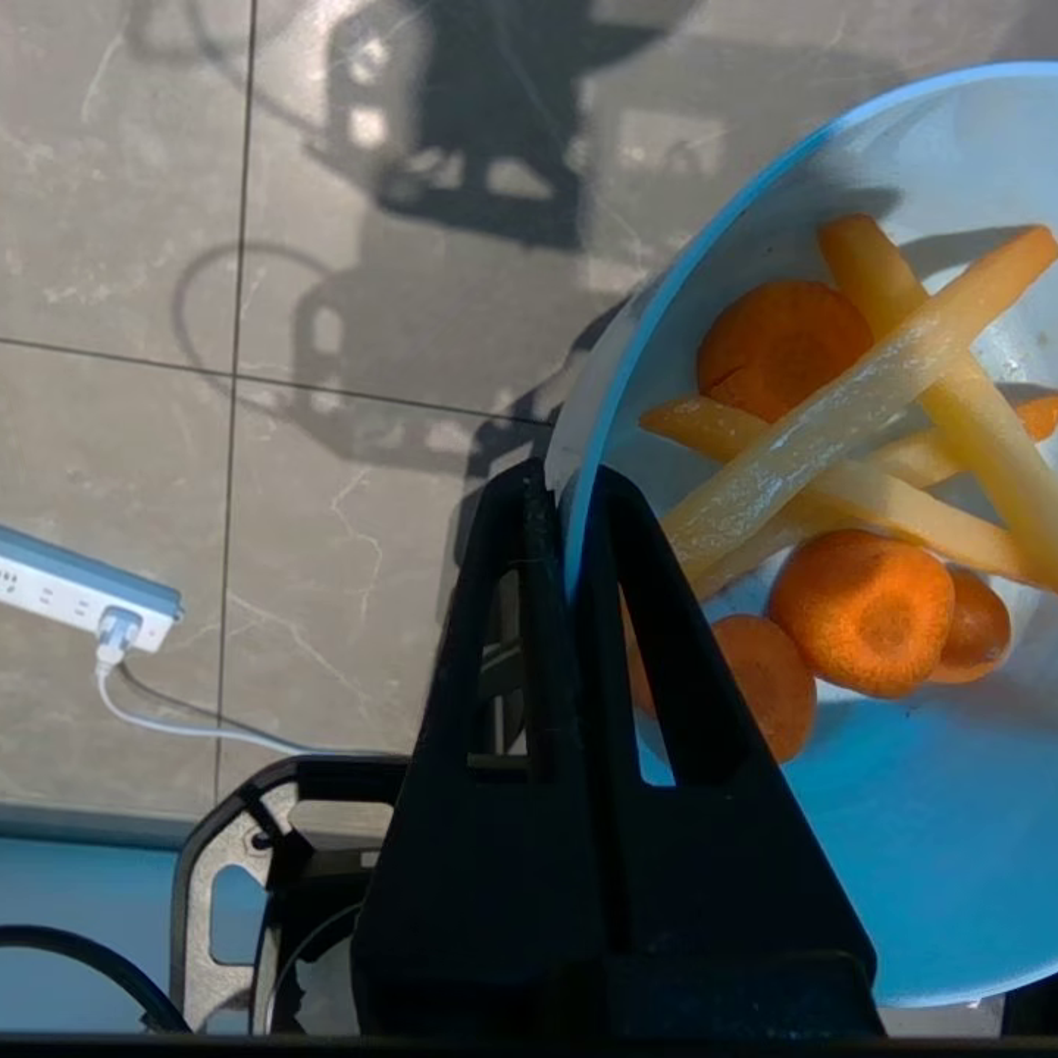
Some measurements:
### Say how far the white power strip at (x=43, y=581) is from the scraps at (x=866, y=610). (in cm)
I get 76.5cm.

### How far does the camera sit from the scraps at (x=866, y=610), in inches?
Roughly 6.2in.

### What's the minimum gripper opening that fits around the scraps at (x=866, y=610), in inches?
About 1.1in across.

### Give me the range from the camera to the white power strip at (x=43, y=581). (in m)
Depth: 0.794m.

